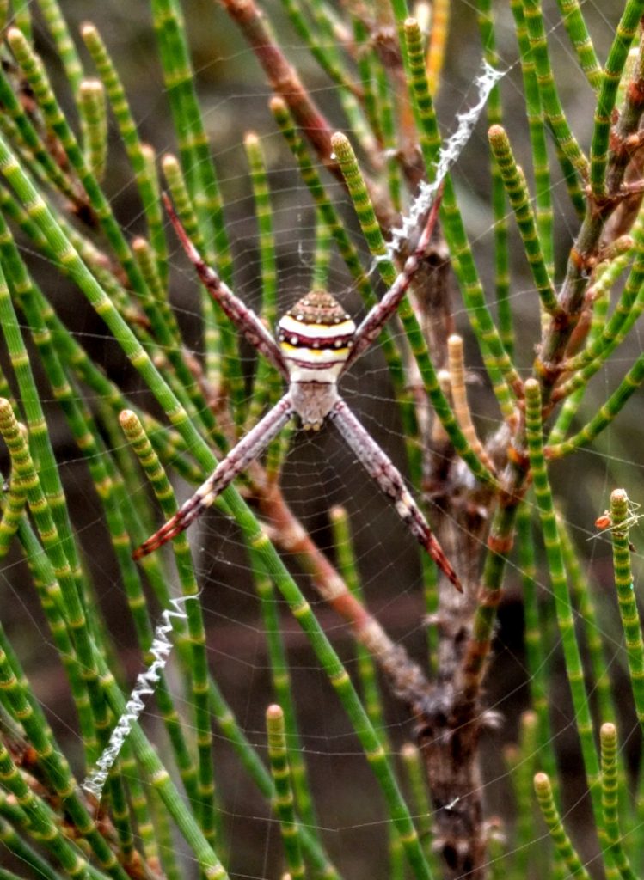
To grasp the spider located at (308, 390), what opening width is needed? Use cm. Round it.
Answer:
Around 4cm across.
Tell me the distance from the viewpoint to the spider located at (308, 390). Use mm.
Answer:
It's about 183mm away.
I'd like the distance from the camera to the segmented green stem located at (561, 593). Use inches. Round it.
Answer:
Roughly 6in.
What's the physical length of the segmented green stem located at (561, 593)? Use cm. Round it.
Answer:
Around 4cm long.
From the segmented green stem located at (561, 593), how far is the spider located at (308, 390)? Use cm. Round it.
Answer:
Around 5cm.
